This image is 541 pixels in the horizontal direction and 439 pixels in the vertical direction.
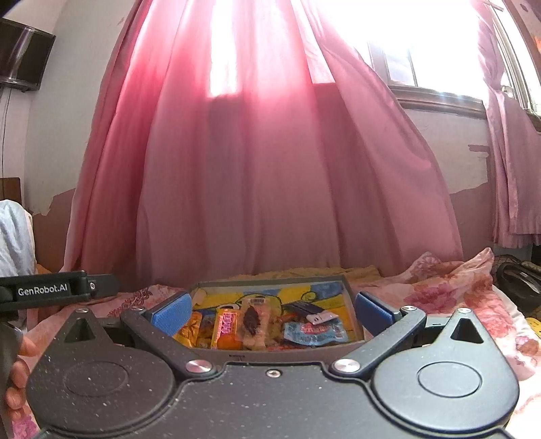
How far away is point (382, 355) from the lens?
0.198 feet

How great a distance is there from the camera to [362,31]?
58.1 centimetres

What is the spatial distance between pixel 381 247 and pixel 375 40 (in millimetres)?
656

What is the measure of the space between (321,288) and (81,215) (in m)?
0.606

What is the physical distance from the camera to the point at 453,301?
0.393 metres

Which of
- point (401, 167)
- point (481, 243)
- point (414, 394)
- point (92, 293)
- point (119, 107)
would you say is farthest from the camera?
point (481, 243)

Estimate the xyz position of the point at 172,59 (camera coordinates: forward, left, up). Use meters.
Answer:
(0.510, 0.265, 0.453)

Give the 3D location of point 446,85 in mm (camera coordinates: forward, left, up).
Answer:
(576, -566, 480)

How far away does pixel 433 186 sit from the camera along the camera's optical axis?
1.390 ft

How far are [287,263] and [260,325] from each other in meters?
0.322

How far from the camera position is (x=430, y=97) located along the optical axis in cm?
56.7

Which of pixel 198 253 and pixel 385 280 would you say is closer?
pixel 385 280

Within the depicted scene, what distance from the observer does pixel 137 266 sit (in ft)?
2.276

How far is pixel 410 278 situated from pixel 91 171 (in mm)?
764

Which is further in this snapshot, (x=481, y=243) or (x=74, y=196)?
(x=481, y=243)

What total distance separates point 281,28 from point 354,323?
721 millimetres

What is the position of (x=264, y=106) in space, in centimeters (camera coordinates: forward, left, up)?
(57.8, 2.3, 31.7)

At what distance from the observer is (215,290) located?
586 mm

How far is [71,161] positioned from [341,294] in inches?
46.41

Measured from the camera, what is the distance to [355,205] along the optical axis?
0.642 m

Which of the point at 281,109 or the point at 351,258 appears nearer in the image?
the point at 281,109

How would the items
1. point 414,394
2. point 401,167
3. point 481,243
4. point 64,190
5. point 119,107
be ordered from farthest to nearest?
point 64,190 → point 481,243 → point 119,107 → point 401,167 → point 414,394

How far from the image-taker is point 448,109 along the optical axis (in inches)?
21.99
